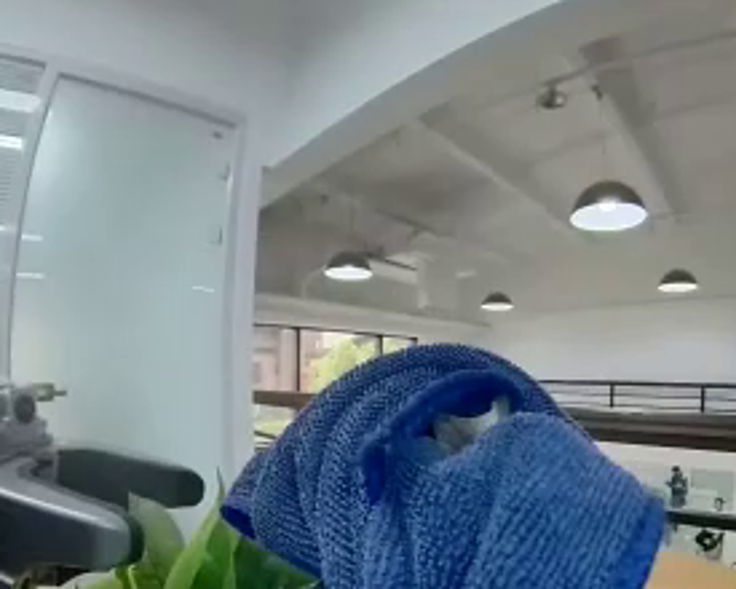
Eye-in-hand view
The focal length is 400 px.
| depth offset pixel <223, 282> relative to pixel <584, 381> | -3.90 m. |
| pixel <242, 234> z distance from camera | 2.03 m. |
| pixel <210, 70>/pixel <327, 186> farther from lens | Pixel <327, 186>. |
